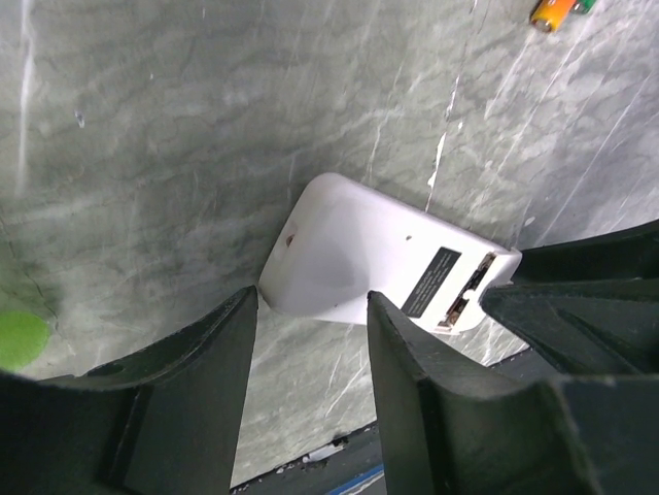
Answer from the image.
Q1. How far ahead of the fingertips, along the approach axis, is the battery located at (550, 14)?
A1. 79 mm

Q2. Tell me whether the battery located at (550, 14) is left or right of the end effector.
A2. Right

